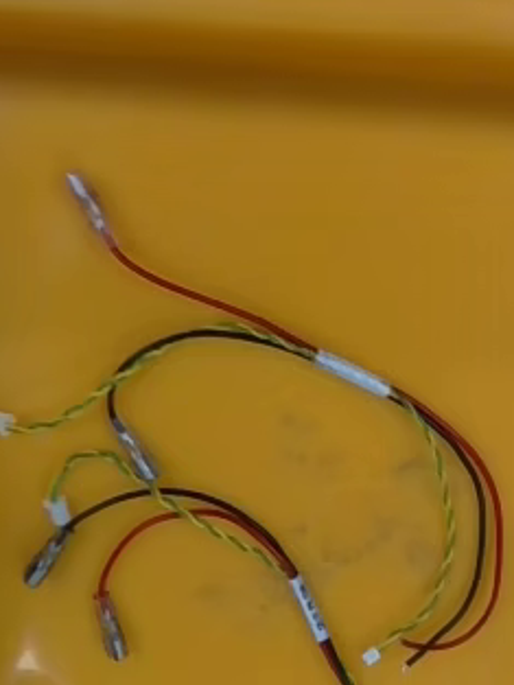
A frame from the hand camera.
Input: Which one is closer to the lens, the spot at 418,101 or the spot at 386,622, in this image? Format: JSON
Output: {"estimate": "spot at 418,101"}
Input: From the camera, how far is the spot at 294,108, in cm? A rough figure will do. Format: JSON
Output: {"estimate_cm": 23}
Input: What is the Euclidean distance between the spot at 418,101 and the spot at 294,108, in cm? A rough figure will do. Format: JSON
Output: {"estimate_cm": 3}
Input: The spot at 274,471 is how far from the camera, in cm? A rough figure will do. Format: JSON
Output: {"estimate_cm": 26}
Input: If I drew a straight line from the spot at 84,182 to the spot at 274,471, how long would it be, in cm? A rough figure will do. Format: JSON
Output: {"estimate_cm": 10}
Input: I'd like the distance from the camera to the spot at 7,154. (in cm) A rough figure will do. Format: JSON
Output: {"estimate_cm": 24}
